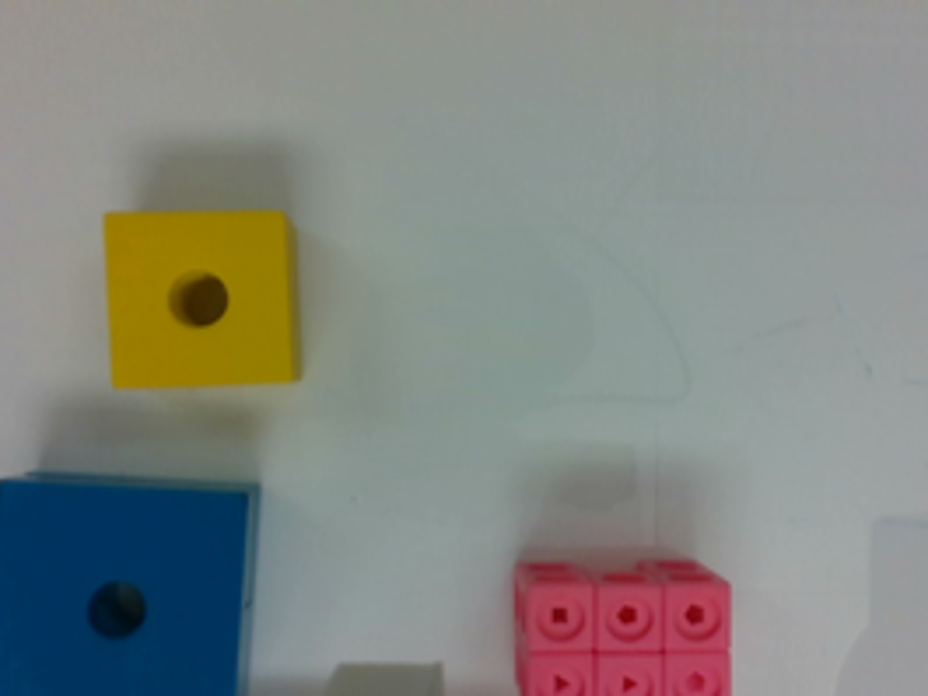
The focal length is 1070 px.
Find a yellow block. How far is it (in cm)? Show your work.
Position in the image: (204, 313)
Endpoints: (111, 301), (296, 297)
Size in pixels = √((296 - 111)² + (301 - 297)²) = 185 px
Actual size ≈ 5.1 cm
Depth = focal length × actual size / size in pixels = 1070 × 5.1 / 185 = 29.5 cm
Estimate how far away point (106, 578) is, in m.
0.31
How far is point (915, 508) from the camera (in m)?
0.35
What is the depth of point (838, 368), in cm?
35.0
